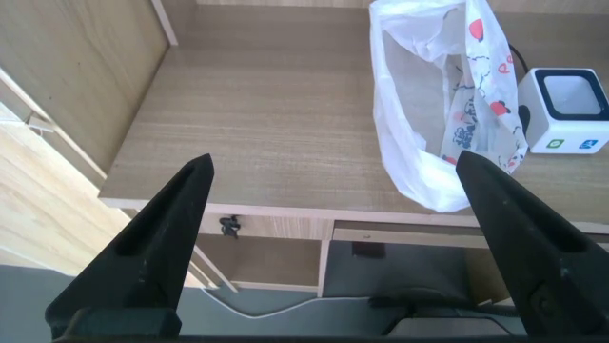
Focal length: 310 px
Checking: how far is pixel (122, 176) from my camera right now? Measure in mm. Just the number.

430

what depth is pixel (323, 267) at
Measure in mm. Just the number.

738

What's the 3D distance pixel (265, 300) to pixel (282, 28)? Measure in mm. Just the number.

805

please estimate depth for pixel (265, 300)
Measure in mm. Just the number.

1021

